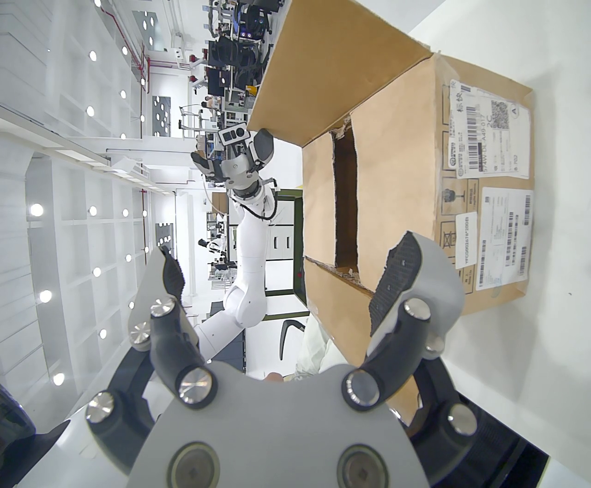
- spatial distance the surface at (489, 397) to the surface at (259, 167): 0.5 m
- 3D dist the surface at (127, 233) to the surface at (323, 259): 7.0 m
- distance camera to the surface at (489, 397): 0.3 m
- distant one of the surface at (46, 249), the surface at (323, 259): the surface at (46, 249)
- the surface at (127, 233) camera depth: 5.9 m
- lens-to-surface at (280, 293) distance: 1.5 m
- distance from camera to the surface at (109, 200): 5.3 m
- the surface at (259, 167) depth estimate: 0.4 m
